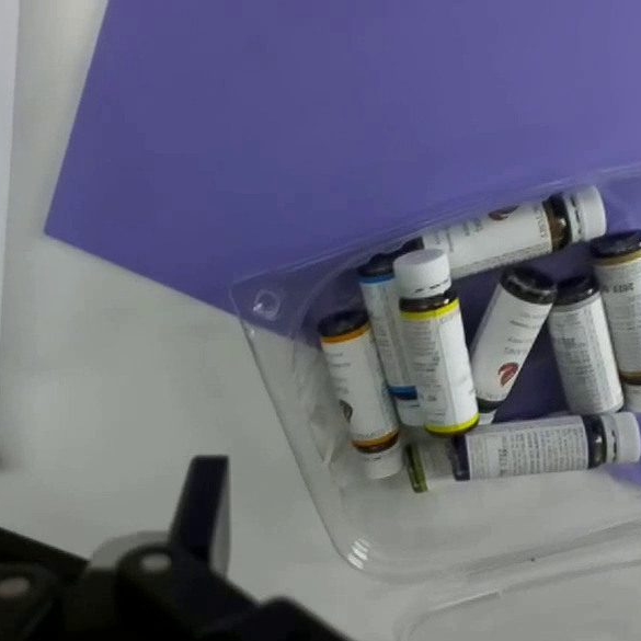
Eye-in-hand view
> gripper aperture needed for the bottle at pixel column 438, row 362? Reply in plain English.
Probably around 2.6 cm.
> How long would the bottle at pixel column 438, row 362 be if I held it up to a ruler? Reply in plain English.
Somewhere around 7.9 cm.
